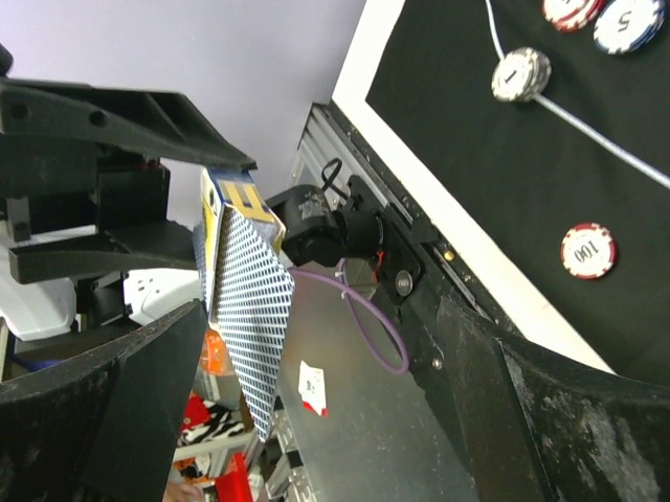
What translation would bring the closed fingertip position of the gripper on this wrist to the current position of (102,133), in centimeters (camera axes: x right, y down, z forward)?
(-11.7, -8.2, 6.3)

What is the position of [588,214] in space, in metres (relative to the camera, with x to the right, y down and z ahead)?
(0.195, -0.030, 0.316)

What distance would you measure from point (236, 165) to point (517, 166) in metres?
0.262

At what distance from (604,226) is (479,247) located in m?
0.119

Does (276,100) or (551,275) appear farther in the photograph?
(276,100)

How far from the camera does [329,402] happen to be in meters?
0.672

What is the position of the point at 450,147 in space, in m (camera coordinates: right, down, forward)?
(0.121, -0.113, 0.440)

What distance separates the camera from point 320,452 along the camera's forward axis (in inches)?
27.34

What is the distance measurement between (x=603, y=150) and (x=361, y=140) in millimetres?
338

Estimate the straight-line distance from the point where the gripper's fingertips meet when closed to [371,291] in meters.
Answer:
0.422

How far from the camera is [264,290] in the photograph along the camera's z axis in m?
0.149

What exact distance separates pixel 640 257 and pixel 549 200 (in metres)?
0.083

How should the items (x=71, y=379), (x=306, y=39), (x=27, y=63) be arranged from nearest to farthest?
(x=71, y=379) → (x=27, y=63) → (x=306, y=39)

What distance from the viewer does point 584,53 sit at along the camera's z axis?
31.7 centimetres

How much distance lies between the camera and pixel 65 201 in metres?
0.244

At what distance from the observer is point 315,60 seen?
0.658m

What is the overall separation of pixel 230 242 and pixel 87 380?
0.347 feet

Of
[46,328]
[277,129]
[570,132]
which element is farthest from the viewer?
[277,129]

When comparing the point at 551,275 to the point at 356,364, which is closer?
the point at 551,275

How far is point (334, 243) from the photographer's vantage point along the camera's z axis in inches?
18.75

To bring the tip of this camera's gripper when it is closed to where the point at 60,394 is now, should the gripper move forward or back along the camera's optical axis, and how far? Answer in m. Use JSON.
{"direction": "back", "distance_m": 0.078}

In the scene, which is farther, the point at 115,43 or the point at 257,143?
the point at 257,143

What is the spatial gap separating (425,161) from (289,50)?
1.031ft

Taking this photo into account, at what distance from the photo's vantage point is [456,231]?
1.422 ft

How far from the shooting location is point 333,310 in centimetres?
65.3

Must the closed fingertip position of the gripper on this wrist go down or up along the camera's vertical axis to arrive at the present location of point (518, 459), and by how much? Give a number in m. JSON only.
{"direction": "down", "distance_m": 0.024}

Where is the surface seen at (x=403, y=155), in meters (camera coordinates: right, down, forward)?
(0.081, -0.121, 0.509)
